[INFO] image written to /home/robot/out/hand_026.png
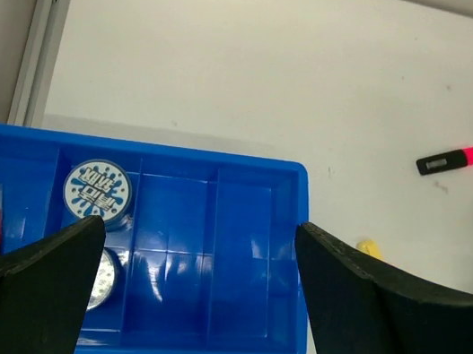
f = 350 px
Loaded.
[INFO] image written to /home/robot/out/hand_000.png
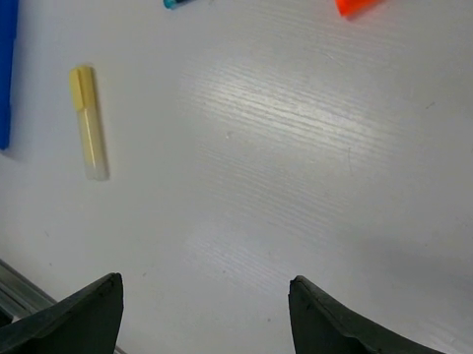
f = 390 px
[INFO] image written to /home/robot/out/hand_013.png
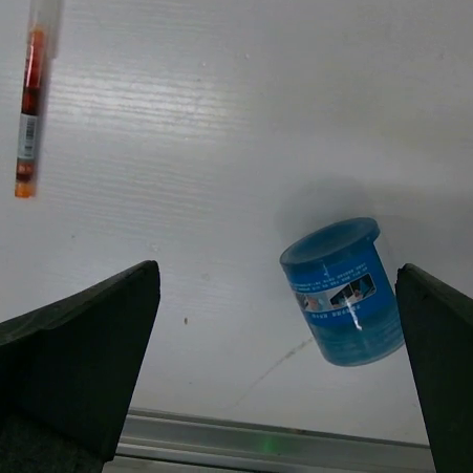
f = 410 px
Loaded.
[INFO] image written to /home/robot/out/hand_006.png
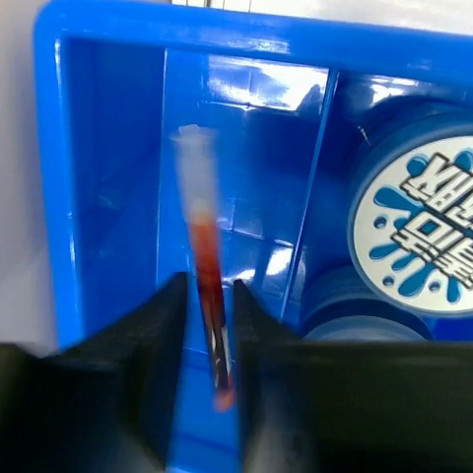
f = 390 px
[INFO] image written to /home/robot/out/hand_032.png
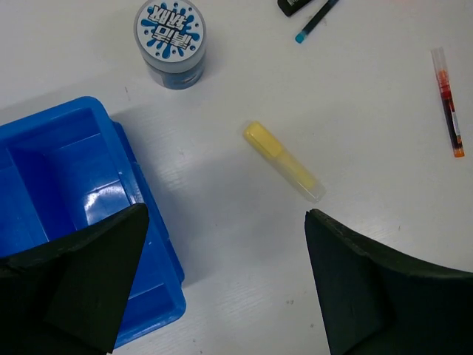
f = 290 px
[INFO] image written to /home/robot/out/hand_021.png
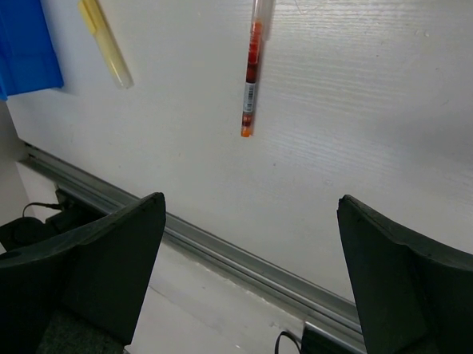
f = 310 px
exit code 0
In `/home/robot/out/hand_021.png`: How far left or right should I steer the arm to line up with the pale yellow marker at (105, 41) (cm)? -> 19.5 cm to the left
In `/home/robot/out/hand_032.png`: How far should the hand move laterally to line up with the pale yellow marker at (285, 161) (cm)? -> 5.9 cm to the right
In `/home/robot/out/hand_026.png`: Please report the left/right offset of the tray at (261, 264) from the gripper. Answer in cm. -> 6.5 cm to the right
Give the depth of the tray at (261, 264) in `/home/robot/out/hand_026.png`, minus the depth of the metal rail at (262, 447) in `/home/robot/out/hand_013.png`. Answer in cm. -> 9.6 cm
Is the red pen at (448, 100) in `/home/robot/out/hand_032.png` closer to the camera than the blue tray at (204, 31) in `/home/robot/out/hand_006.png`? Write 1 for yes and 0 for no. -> 0
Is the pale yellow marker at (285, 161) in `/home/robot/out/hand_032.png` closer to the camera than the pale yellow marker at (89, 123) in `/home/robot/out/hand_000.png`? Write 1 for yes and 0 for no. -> 1
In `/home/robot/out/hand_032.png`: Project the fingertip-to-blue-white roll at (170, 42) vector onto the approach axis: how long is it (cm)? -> 17.2 cm
